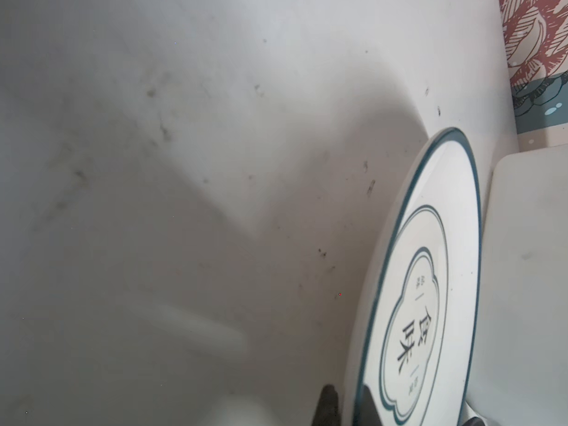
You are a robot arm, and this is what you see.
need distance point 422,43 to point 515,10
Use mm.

Roughly 300 mm

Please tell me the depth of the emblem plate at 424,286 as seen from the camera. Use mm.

Roughly 148 mm

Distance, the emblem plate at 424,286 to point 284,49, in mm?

Roughly 119 mm

